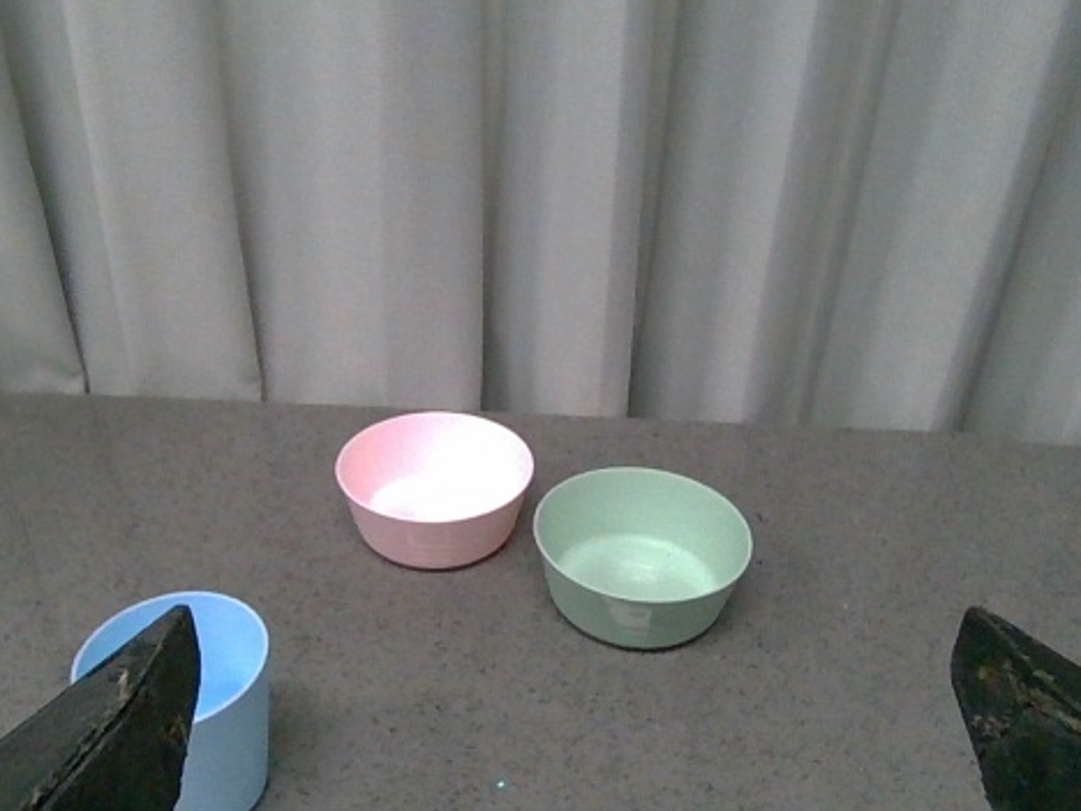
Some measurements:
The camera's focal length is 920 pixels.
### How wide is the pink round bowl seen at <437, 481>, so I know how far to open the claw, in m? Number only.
0.113

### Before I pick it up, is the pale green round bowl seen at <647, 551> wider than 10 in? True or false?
False.

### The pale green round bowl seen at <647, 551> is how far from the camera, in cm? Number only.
55.2

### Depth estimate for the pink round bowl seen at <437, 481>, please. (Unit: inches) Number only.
24.2

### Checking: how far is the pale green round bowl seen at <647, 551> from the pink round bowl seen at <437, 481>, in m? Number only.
0.148

